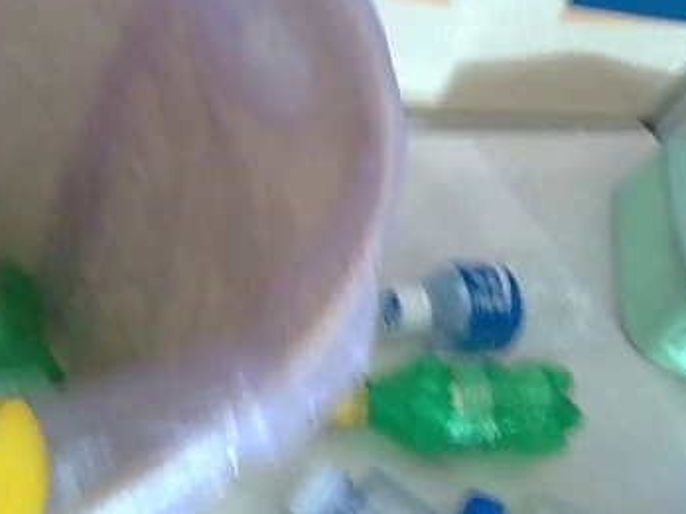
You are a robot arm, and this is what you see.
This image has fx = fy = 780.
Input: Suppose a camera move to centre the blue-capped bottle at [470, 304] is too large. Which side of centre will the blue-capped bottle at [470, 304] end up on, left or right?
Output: left
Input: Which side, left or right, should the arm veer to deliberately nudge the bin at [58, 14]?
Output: left
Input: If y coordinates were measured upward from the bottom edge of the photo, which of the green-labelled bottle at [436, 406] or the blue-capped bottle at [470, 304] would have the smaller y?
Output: the green-labelled bottle
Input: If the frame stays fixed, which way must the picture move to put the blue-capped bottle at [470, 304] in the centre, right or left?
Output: left
